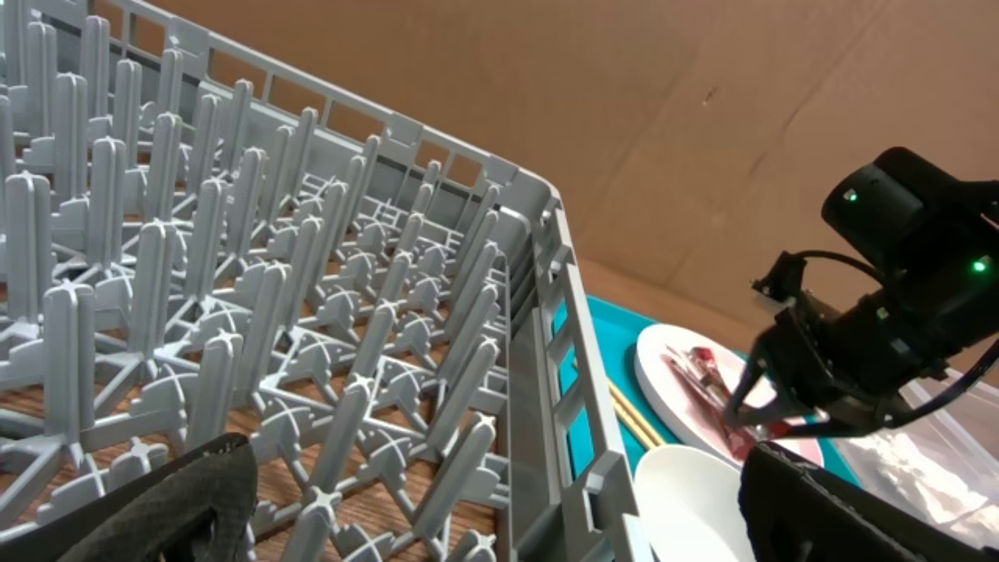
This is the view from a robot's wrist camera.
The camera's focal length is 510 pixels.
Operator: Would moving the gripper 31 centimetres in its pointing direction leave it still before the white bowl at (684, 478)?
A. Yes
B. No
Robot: B. No
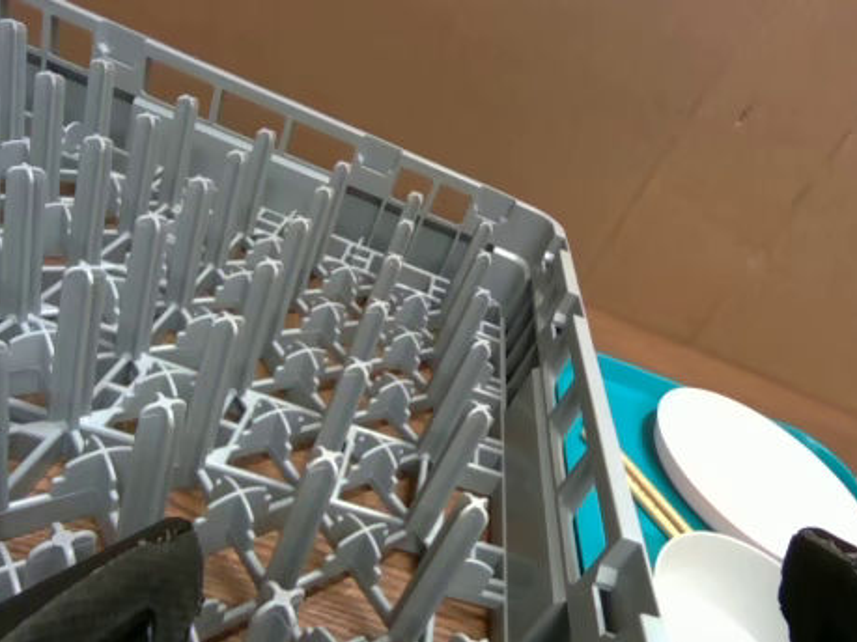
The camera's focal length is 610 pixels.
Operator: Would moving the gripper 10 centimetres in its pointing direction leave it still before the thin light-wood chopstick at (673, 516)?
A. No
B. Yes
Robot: B. Yes
